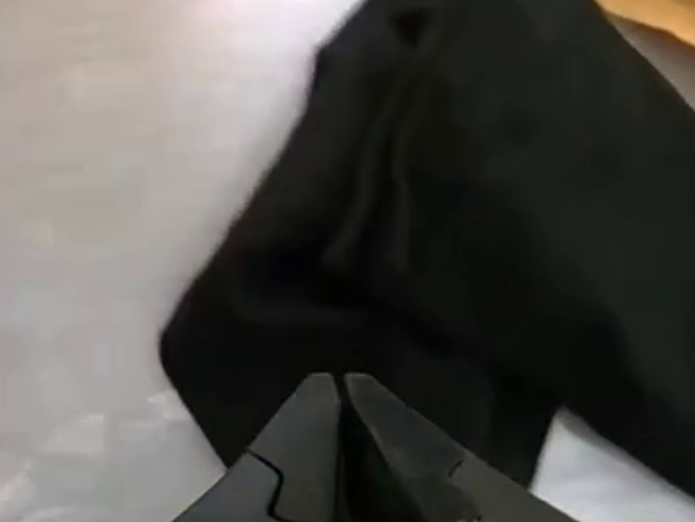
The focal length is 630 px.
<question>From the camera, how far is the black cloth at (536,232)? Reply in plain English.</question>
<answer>The depth at the black cloth at (536,232) is 19.5 centimeters.</answer>
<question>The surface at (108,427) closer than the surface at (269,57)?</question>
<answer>Yep.</answer>
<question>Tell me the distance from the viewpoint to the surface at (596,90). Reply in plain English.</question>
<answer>In this image, the depth of the surface at (596,90) is roughly 21.7 centimeters.</answer>
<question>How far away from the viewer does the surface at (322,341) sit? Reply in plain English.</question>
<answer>From the viewpoint of this photo, the surface at (322,341) is 20.2 centimeters away.</answer>
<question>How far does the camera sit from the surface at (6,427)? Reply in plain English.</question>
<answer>The camera is separated from the surface at (6,427) by 19.6 centimeters.</answer>
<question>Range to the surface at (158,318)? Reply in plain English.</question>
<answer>From the lens, the surface at (158,318) is about 21.1 centimeters away.</answer>
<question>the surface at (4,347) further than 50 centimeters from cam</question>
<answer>Nope.</answer>
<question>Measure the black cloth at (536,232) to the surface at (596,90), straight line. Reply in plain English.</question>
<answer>From the black cloth at (536,232) to the surface at (596,90) it is 5.7 centimeters.</answer>
